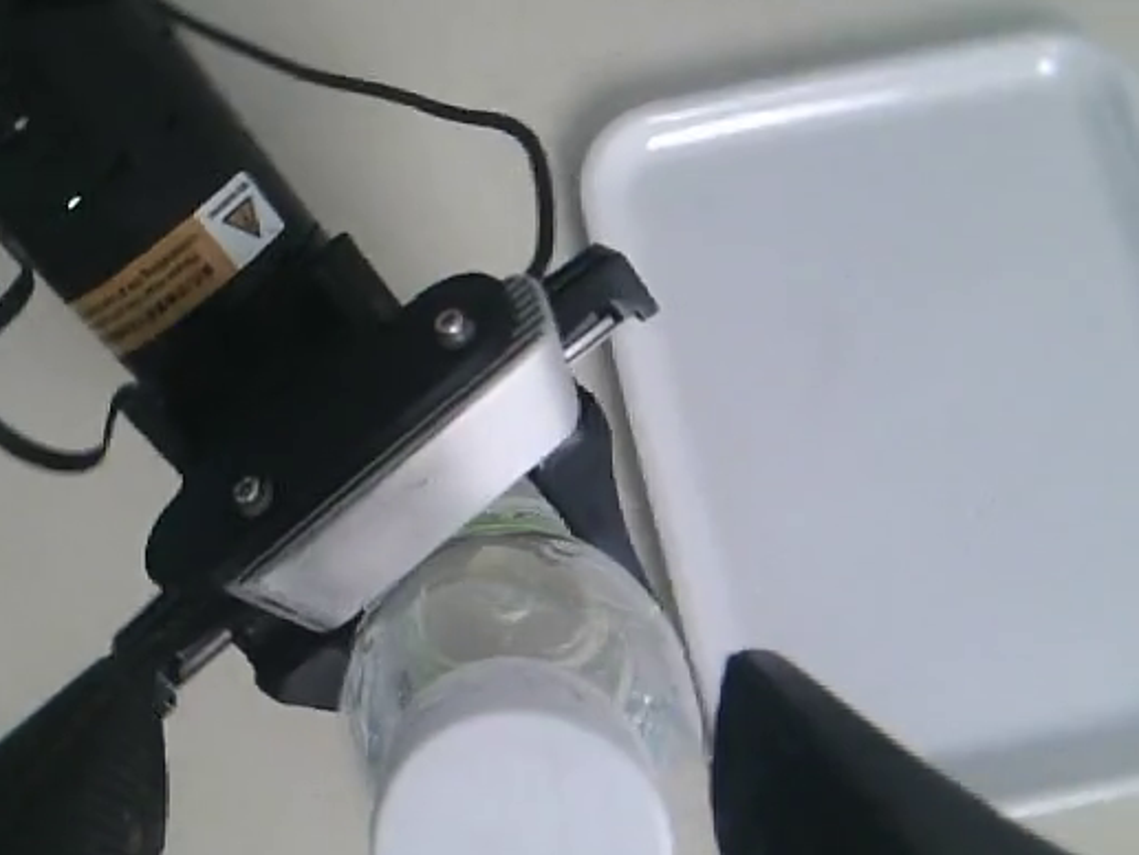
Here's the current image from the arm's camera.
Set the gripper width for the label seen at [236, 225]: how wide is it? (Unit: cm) Around 1.5 centimetres, I'd say.
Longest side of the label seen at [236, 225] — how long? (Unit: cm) Looks like 4.7 centimetres.
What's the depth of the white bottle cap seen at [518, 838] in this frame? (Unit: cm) Looks like 14.0 centimetres.
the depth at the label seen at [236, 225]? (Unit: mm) 228 millimetres.
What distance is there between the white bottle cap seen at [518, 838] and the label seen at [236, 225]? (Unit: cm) Roughly 14.0 centimetres.
